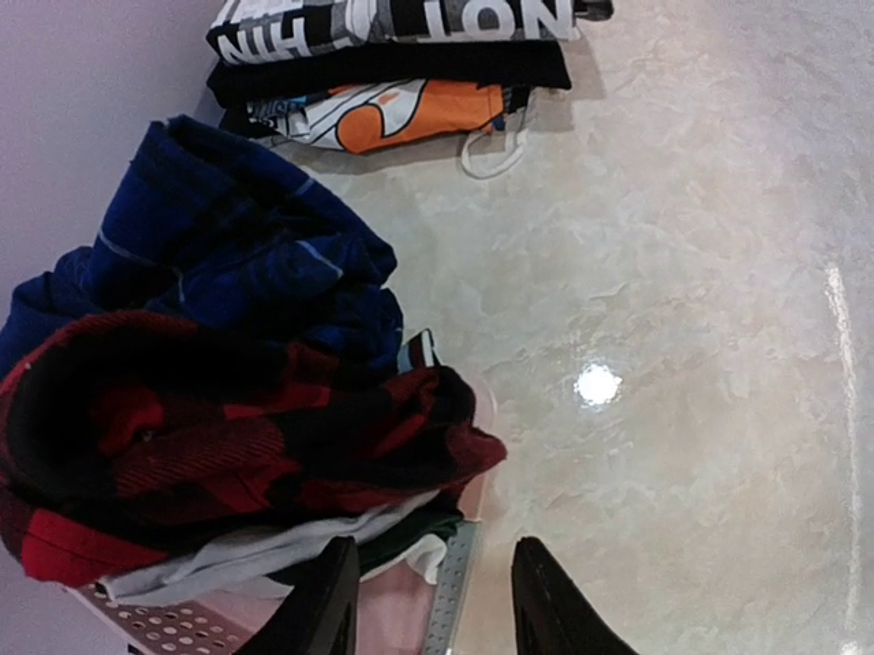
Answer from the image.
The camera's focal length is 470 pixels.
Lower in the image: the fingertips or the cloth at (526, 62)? The fingertips.
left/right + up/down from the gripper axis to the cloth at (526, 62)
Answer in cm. Right: 6.4 cm, up: 13.2 cm.
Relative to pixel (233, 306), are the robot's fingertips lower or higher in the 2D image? Lower.
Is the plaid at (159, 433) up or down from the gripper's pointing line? Up.
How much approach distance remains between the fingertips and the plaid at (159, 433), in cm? ~0.9 cm.
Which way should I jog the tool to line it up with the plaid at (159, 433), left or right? Left.
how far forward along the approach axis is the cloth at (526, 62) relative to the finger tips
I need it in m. ~0.279 m.
